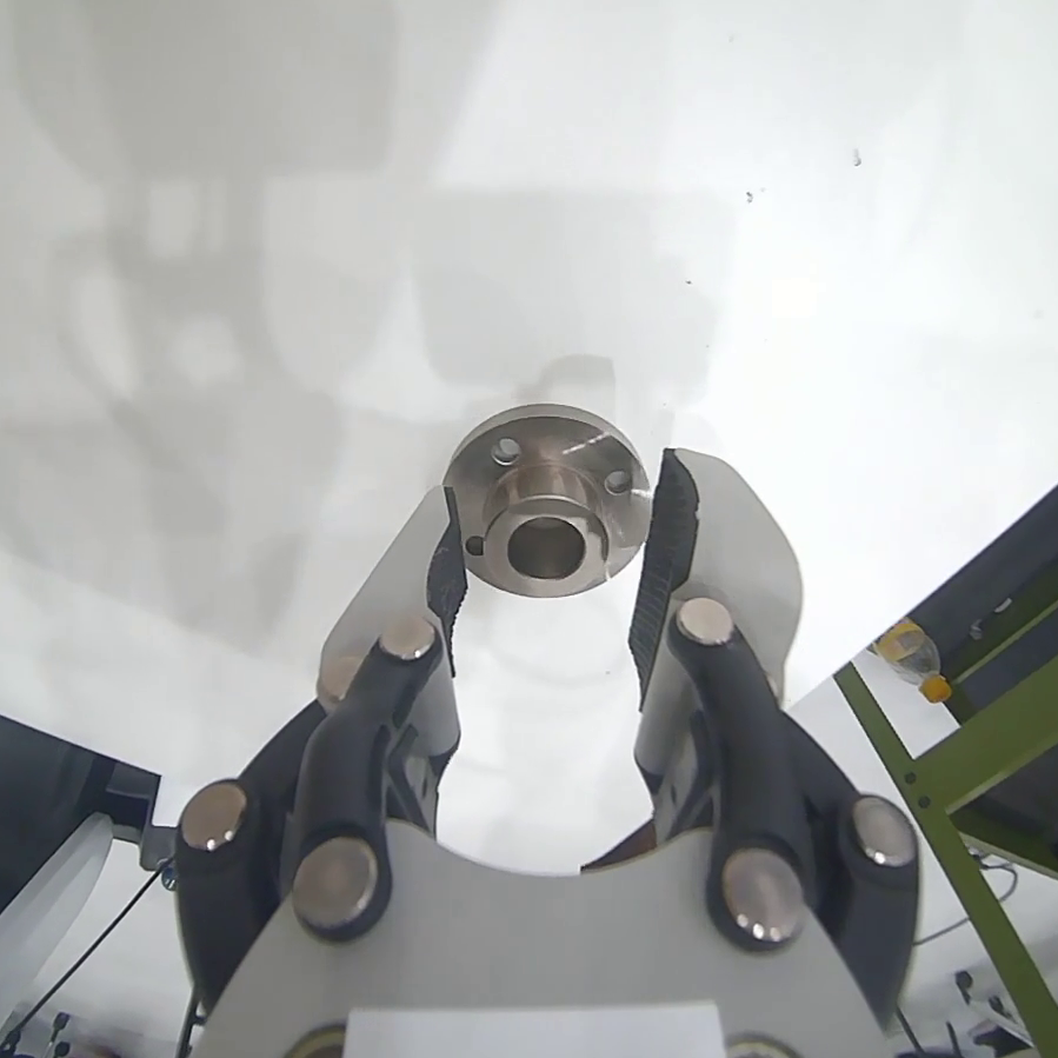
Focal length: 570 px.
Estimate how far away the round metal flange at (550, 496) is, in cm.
13.4
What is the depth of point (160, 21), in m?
0.10
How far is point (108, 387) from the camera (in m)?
0.13
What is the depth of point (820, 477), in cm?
15.0
